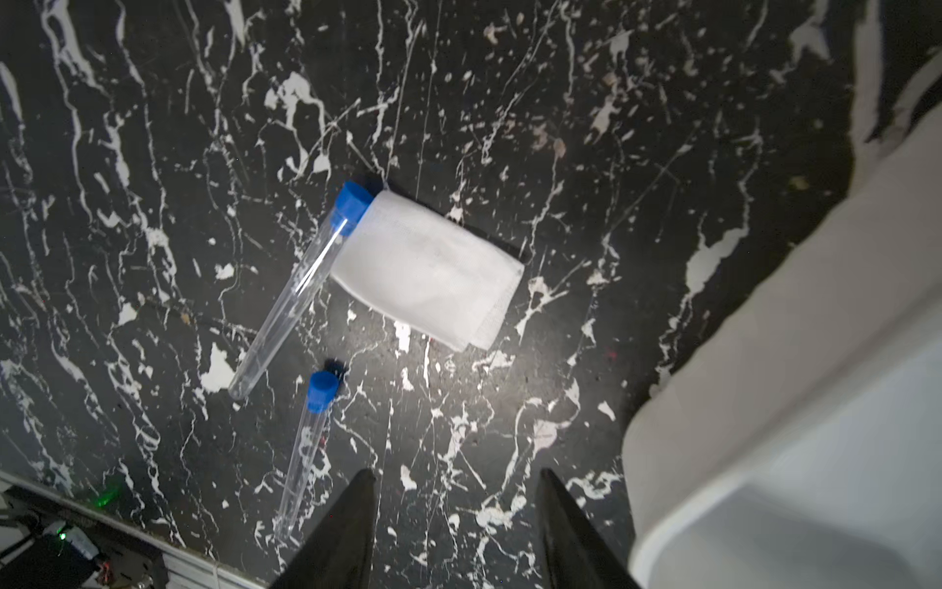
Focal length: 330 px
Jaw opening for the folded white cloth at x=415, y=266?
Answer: Probably around 5.4 cm.
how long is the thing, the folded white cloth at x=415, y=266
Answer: Probably 8.2 cm.
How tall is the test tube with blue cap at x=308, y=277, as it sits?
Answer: Its top is 1.6 cm up.
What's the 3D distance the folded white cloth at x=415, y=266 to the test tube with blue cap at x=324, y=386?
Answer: Looks like 9.1 cm.
